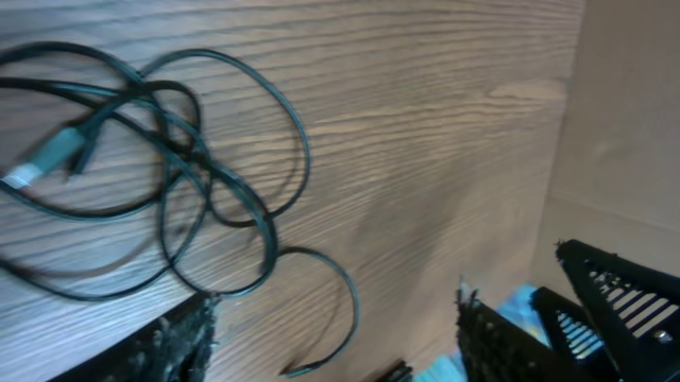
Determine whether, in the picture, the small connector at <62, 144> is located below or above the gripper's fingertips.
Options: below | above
above

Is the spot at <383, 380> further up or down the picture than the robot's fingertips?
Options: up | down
down

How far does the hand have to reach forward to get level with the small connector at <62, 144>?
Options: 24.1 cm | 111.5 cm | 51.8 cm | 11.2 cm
11.2 cm

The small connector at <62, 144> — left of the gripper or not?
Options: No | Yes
Yes

